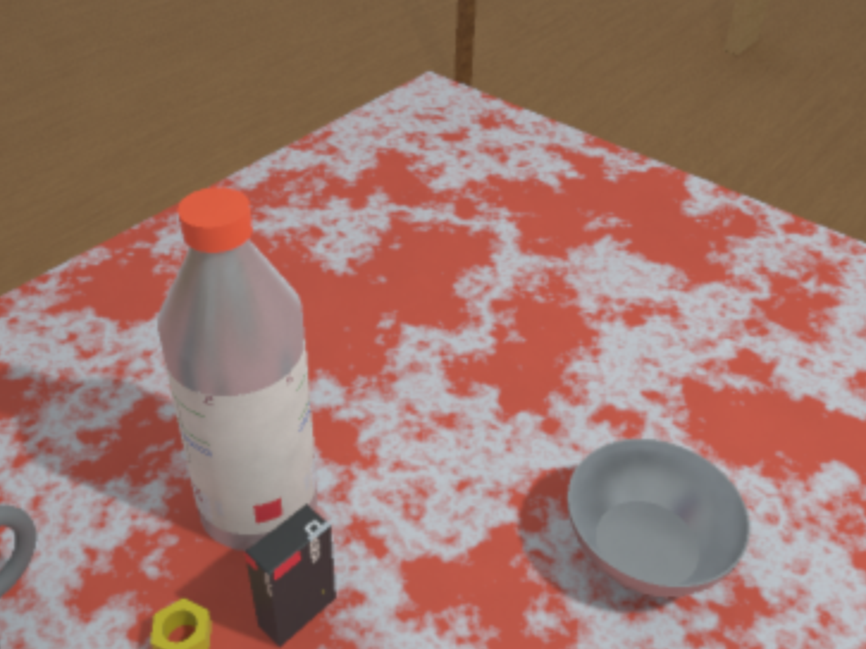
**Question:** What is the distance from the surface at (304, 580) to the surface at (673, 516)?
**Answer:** 8.1 inches.

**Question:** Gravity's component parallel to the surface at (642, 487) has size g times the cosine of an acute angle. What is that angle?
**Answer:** 43 deg.

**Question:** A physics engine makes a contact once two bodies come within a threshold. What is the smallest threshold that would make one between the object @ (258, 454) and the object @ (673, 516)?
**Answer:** 5.3 inches.

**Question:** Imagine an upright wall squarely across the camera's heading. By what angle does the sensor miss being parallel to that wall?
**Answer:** 42 deg.

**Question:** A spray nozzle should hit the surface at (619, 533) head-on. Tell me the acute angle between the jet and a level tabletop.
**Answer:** 90 deg.

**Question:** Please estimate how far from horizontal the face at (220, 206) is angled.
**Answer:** 0 deg.

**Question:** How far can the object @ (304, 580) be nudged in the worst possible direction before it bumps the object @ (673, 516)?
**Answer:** 4.8 inches.

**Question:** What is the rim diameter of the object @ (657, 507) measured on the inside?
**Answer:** 3.5 inches.

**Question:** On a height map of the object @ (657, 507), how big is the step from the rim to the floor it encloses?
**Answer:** 1.2 inches.

